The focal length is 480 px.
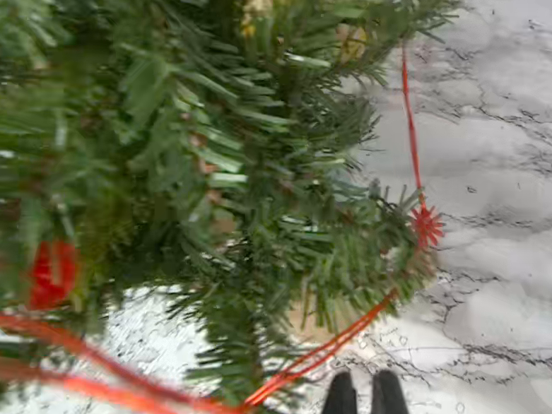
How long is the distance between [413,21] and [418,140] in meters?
0.239

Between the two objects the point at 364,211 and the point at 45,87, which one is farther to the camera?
the point at 364,211

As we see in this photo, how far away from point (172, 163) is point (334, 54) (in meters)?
0.076

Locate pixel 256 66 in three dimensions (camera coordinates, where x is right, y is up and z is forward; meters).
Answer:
(-0.006, 0.050, 0.177)

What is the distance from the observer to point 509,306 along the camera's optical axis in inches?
12.92

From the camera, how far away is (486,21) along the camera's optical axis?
0.480 meters

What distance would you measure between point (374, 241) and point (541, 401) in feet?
0.698

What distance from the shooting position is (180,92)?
143 millimetres

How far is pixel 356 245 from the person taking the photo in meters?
0.165

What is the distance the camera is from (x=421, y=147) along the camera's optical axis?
1.403ft

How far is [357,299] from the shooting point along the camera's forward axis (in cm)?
16.1

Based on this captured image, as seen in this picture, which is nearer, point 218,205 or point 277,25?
point 218,205

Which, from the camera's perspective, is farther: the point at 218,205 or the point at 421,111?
the point at 421,111

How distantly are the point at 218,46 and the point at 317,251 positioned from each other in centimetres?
7.5

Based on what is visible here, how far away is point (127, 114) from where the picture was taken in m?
0.151

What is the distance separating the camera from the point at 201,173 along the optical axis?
144mm

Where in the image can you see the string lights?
(142, 388)

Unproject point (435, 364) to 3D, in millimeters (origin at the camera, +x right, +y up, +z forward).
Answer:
(112, -100, 331)
